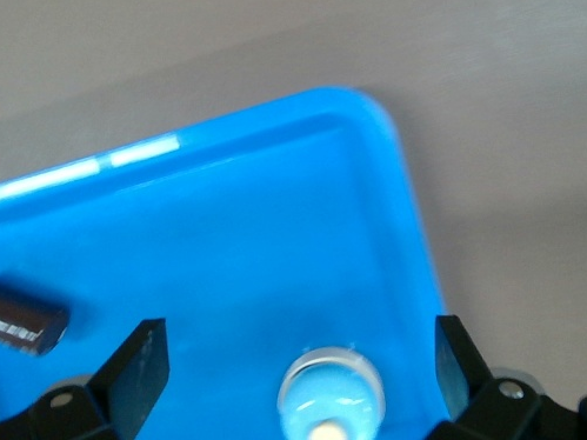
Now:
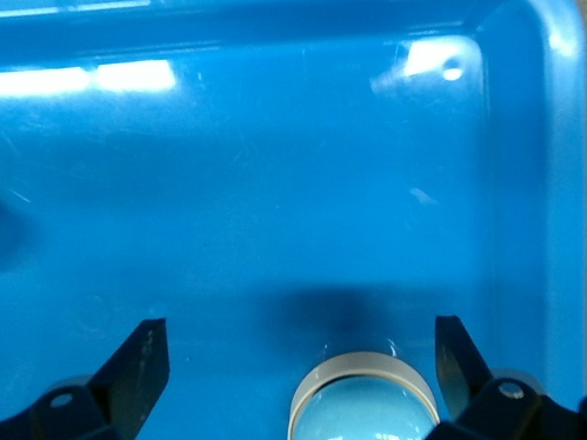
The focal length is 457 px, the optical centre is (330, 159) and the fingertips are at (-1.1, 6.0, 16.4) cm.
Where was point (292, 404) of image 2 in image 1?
[282, 390]
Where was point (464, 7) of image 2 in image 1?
[326, 120]
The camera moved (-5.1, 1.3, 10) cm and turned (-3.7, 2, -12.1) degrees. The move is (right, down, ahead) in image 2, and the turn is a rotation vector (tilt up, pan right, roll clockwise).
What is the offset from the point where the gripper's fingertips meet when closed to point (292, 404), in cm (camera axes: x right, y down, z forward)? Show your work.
In image 1: (282, 390)
Lens distortion: small
Without the rotation = (282, 390) rotated by (3.7, -2, 12.1) degrees = (224, 339)
Parallax in x = 224 - 292 = -68 px
Pixels from centre = 224 - 330 = -106 px
Depth = (focal length * move right - pixels from centre * move ahead) / parallax = (457 * (-5.1) - (-106) * 10) / (-68) = (-2330.7 - (-1060)) / (-68) = -1270.7 / (-68) = 18.7 cm
Right of the camera = (x - centre x) * depth / focal length = (292 - 330) * 18.7 / 457 = -1.6 cm
Down from the camera = (y - centre y) * depth / focal length = (404 - 159) * 18.7 / 457 = 10.0 cm
From the fingertips = (right, down, depth) - fingertips = (-1.6, 10.0, 18.7) - (-1.1, 6.0, 16.4) = (-0.5, 4.0, 2.3) cm
Between the fingers? no
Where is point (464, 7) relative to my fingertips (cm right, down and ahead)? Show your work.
In image 1: (326, 120)
Lens distortion: small
Without the rotation = (326, 120) rotated by (3.7, -2, 12.1) degrees = (322, 89)
Parallax in x = 322 - 464 = -142 px
Pixels from centre = 322 - 330 = -8 px
Depth = (focal length * move right - pixels from centre * move ahead) / parallax = (457 * (-5.1) - (-8) * 10) / (-142) = (-2330.7 - (-80)) / (-142) = -2250.7 / (-142) = 15.8 cm
Right of the camera = (x - centre x) * depth / focal length = (464 - 330) * 15.8 / 457 = 4.6 cm
Down from the camera = (y - centre y) * depth / focal length = (7 - 159) * 15.8 / 457 = -5.3 cm
From the fingertips = (right, down, depth) - fingertips = (4.6, -5.3, 15.8) - (-1.1, 6.0, 16.4) = (5.7, -11.3, -0.6) cm
Between the fingers? no
